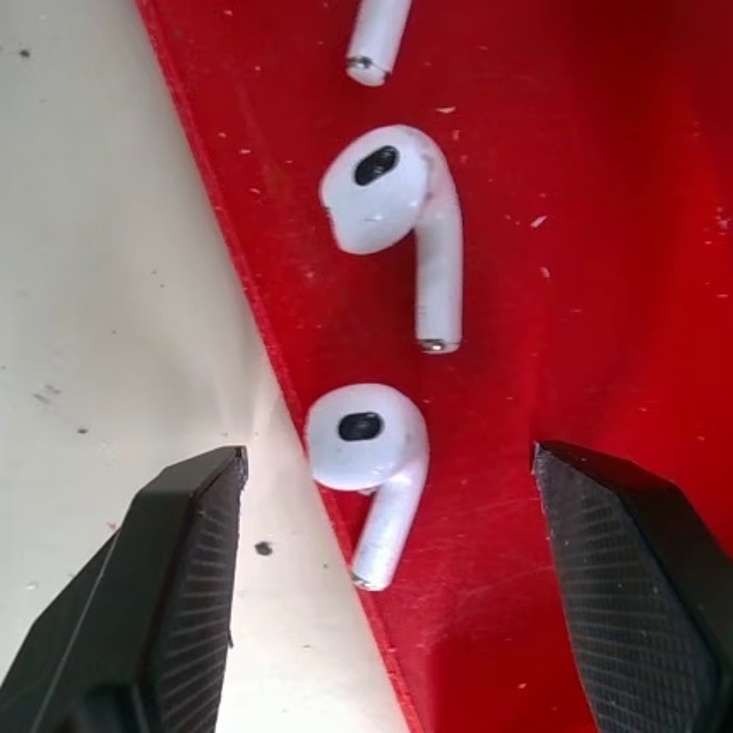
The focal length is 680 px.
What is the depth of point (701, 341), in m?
0.111
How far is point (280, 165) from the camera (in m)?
0.105
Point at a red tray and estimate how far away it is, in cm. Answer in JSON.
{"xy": [701, 317], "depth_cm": 11.1}
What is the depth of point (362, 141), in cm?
9.7
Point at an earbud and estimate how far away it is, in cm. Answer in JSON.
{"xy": [386, 189], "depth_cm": 9.2}
